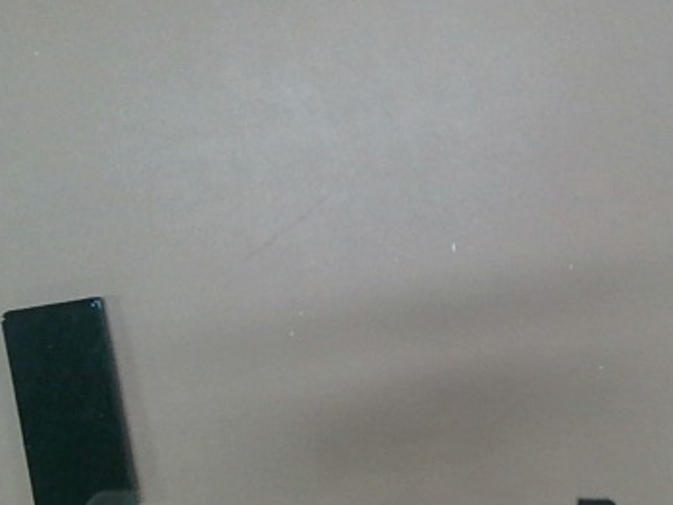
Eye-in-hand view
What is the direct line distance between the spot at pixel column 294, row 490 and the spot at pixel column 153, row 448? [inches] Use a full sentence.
The spot at pixel column 294, row 490 and the spot at pixel column 153, row 448 sit about 4.3 in from each other.

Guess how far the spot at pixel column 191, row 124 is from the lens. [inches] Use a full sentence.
From where the picture was taken, the spot at pixel column 191, row 124 is about 21.8 in away.

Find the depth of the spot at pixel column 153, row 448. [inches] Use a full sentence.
From the viewpoint of this photo, the spot at pixel column 153, row 448 is 22.5 in away.

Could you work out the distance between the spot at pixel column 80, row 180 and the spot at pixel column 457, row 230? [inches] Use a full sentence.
Taking depth into account, the spot at pixel column 80, row 180 and the spot at pixel column 457, row 230 are 10.9 in apart.

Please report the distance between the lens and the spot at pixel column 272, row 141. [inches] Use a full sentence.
The depth at the spot at pixel column 272, row 141 is 21.7 in.

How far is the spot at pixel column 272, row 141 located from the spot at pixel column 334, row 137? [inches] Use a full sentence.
The estimated distance from the spot at pixel column 334, row 137 to the spot at pixel column 272, row 141 is 1.8 in.

